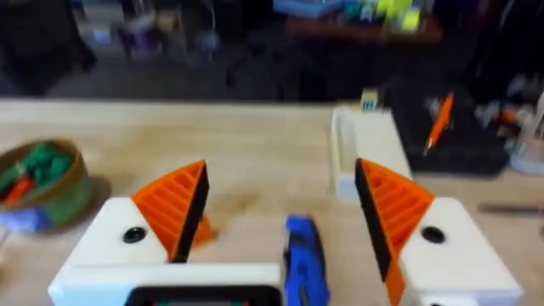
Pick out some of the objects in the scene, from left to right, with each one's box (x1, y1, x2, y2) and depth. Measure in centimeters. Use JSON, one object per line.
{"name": "black chair", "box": [0, 0, 97, 95], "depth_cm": 143.8}
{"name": "round bowl", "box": [0, 139, 93, 233], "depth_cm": 44.1}
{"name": "green object", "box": [0, 166, 20, 197], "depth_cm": 46.4}
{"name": "red object", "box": [4, 176, 34, 201], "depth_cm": 46.9}
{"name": "green object", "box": [22, 143, 73, 188], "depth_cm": 48.5}
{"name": "black chair", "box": [225, 18, 293, 100], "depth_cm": 217.3}
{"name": "blue plastic object", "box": [284, 215, 330, 306], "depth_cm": 37.3}
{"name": "white rectangular box", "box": [330, 107, 412, 201], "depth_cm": 56.1}
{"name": "black tray", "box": [385, 82, 509, 175], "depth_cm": 52.1}
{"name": "orange pen", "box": [423, 94, 454, 156], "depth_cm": 55.1}
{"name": "small orange object", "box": [493, 110, 518, 123], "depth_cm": 61.6}

